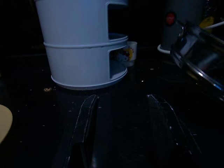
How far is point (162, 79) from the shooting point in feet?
1.308

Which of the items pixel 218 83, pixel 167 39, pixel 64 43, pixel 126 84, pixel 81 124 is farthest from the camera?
pixel 167 39

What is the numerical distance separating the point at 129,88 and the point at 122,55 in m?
0.170

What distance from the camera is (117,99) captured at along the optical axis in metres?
0.307

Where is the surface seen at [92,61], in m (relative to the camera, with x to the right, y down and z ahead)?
(-0.047, -0.047, 0.321)

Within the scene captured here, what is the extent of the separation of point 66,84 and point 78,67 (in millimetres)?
58

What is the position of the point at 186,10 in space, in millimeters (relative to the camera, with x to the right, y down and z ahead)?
(220, -216, 427)

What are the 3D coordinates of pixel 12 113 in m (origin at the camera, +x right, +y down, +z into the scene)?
(-0.191, 0.058, 0.268)

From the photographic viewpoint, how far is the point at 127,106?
28.3 centimetres

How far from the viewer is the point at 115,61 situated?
498mm

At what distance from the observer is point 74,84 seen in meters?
0.343

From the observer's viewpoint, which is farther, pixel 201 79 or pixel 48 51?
pixel 48 51

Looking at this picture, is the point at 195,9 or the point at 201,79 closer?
the point at 201,79

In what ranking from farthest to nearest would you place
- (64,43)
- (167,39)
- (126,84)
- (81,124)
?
(167,39), (126,84), (64,43), (81,124)

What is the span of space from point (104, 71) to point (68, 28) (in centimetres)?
11.9

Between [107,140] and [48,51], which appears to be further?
[48,51]

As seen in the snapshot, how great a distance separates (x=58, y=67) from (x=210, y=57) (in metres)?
0.301

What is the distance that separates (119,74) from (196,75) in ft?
0.745

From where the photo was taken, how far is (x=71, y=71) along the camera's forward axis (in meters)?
0.332

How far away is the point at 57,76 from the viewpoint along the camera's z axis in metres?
0.357

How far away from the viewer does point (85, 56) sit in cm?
31.5

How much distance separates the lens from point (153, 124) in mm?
94

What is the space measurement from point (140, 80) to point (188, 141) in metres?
0.335
